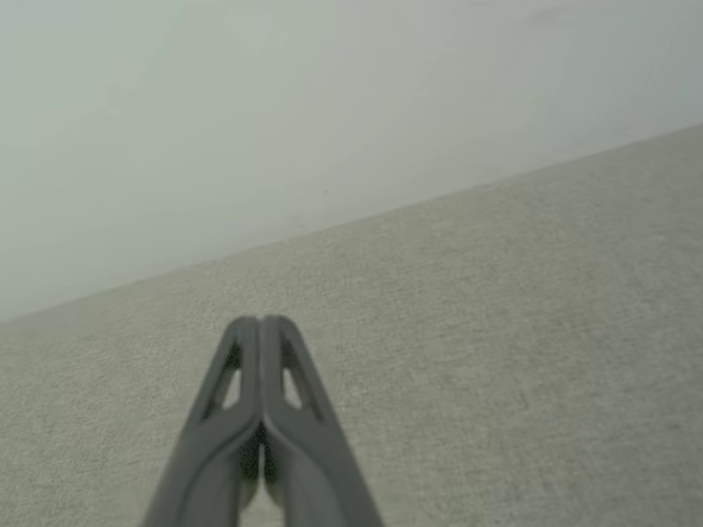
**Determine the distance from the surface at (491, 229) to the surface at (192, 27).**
Best guess: 34.5 centimetres.

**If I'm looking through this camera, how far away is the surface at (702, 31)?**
Looks like 56.3 centimetres.

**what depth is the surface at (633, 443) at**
Estimated at 21.8 centimetres.

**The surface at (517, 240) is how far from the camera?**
Maybe 35.6 centimetres.

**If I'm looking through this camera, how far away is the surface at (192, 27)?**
Approximately 53.5 centimetres.

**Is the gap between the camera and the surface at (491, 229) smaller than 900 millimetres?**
yep

